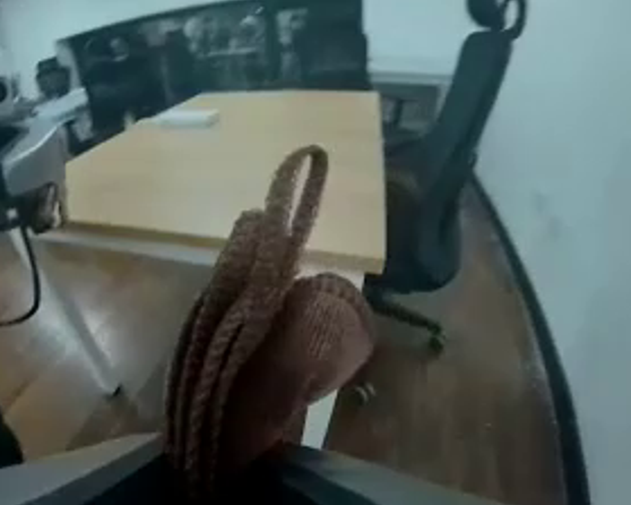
Input: Which is closer to where the photo was taken from, pixel (195, 343) or pixel (68, 318)?
Output: Looks like pixel (195, 343).
Input: Looking at this photo, what's the depth of pixel (455, 238)?
Output: 36.0 inches, roughly.
Input: Is the distance from the camera to pixel (254, 454) smaller than the distance from the camera to pixel (507, 263)? Reply YES or NO.
Output: YES
Input: Compute the norm of the vector from pixel (455, 238) to pixel (195, 343).
Output: About 36.2 inches apart.
Input: From where this photo was taken, how far away is pixel (451, 352)?
Output: 45.7 inches, roughly.
Input: Where along the depth axis is pixel (136, 209), counting from the camera?
Output: The depth is 19.4 inches.
Input: what is distance between pixel (507, 263) and pixel (68, 318)
Output: Looks like 70.5 inches.
